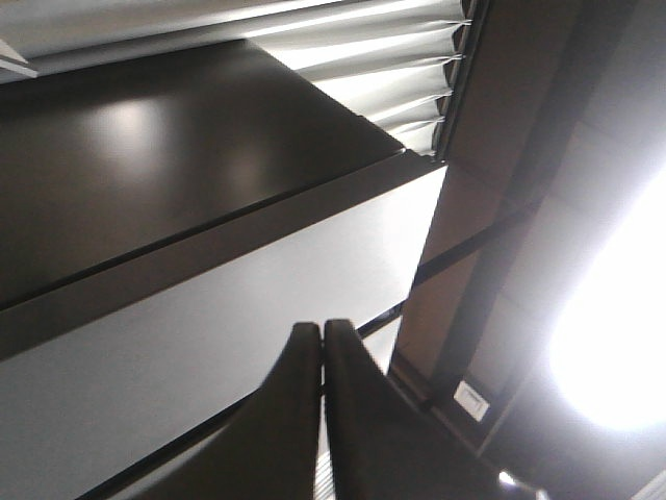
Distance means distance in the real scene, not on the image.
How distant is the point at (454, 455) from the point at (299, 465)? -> 20 mm
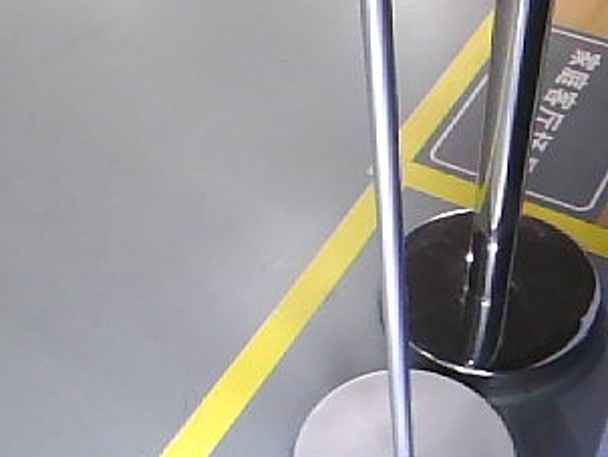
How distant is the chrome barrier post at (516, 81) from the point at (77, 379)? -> 718 mm
